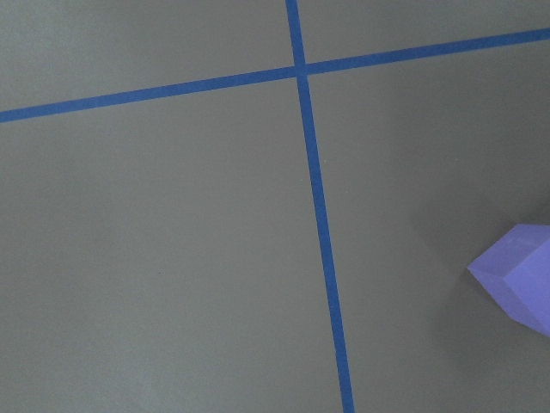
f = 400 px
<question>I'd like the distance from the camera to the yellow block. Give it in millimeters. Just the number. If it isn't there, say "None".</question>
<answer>None</answer>
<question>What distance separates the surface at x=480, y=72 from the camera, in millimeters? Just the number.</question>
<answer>353</answer>
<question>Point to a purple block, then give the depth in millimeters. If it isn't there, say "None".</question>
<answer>x=522, y=275, 297 mm</answer>
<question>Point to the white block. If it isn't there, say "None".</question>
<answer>None</answer>
